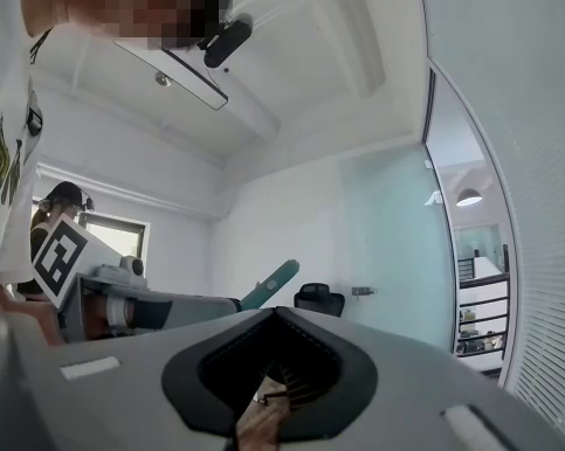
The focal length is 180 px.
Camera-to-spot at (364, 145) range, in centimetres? 185 cm
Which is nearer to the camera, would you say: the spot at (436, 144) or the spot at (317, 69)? The spot at (436, 144)
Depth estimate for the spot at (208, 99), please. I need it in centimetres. 151 cm
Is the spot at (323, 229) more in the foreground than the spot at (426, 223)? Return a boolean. False
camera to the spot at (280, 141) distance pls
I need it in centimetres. 256 cm
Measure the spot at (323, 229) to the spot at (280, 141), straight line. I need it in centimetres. 158 cm
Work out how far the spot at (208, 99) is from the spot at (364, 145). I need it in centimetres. 179 cm
